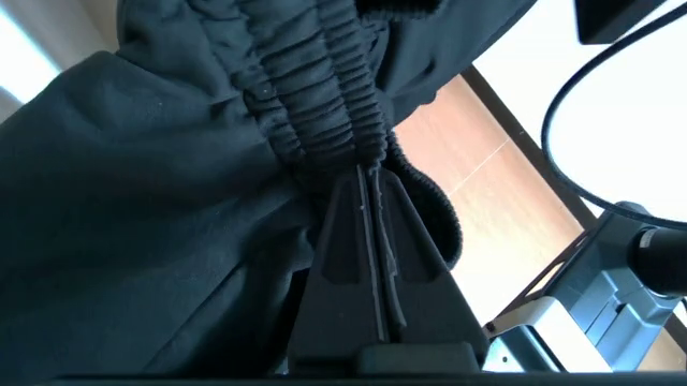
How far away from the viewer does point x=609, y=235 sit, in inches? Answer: About 18.2 inches from the camera.
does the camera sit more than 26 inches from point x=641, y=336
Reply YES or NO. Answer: NO
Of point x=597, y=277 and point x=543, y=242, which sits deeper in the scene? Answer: I think point x=543, y=242.
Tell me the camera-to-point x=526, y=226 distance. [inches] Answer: Close to 58.4 inches.
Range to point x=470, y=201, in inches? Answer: Maybe 56.7 inches.
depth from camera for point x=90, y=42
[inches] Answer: Point x=90, y=42 sits about 28.0 inches away.
